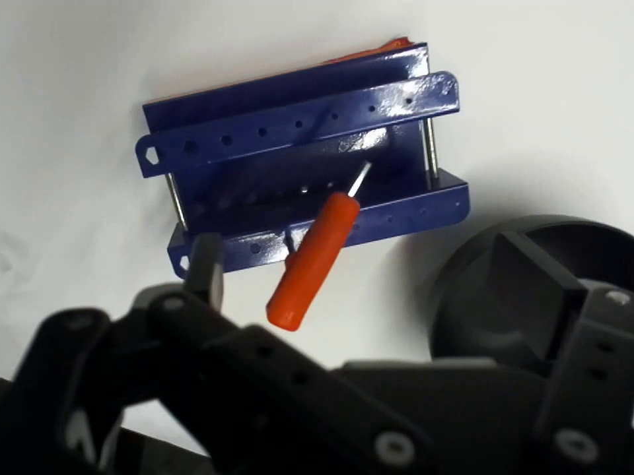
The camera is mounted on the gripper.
**Question:** Would you say the spot at pixel (185, 165) or the spot at pixel (26, 267) is farther from the camera?
**Answer:** Looking at the spot at pixel (185, 165) and the spot at pixel (26, 267), the one further back is the spot at pixel (26, 267).

**Question:** Would you say the spot at pixel (415, 71) or the spot at pixel (564, 244) is farther from the camera?
**Answer:** Looking at the spot at pixel (415, 71) and the spot at pixel (564, 244), the one further back is the spot at pixel (564, 244).

**Question:** Camera distance of the spot at pixel (53, 49)? [cm]
**Answer:** Along the camera's viewing axis, the spot at pixel (53, 49) is 33.4 cm out.

**Question:** Estimate the distance from the camera to the spot at pixel (156, 61). [cm]
**Answer:** Along the camera's viewing axis, the spot at pixel (156, 61) is 34.4 cm out.

**Question:** distance the spot at pixel (71, 204) and the spot at pixel (53, 49)
[cm]
**Answer:** The vector from the spot at pixel (71, 204) to the spot at pixel (53, 49) has a length of 11.4 cm.

**Question:** Estimate the true distance between the spot at pixel (415, 71) and the spot at pixel (185, 165). [cm]
**Answer:** Measured point to point, the spot at pixel (415, 71) and the spot at pixel (185, 165) are 16.6 cm apart.

